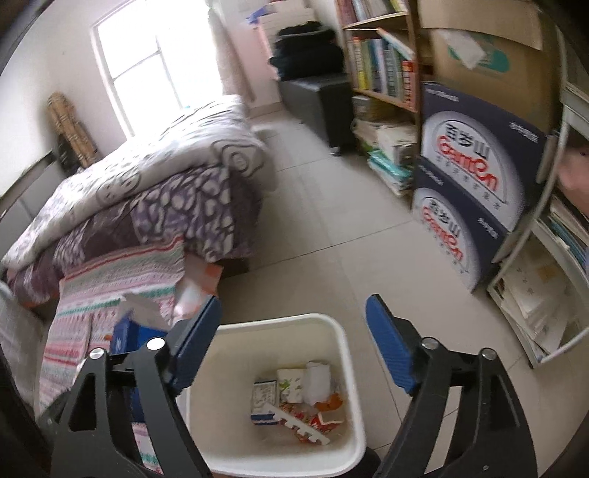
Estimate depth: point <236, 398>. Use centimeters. 35.1 cm.
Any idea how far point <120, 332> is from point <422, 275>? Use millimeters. 687 mm.
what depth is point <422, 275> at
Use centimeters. 58.2 cm.
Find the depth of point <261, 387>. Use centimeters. 41.7 cm.
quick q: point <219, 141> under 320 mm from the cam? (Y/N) N.
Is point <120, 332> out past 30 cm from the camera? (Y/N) N.
